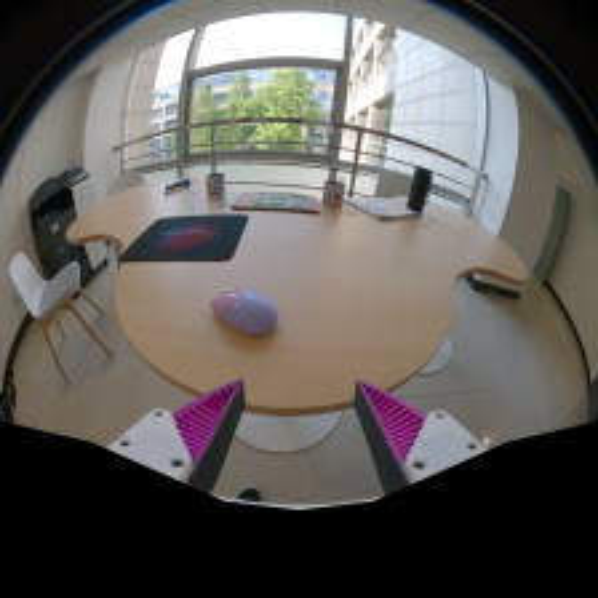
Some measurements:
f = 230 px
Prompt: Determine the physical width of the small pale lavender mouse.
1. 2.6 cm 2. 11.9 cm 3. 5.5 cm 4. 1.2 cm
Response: 3

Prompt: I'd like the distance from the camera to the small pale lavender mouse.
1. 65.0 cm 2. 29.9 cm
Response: 2

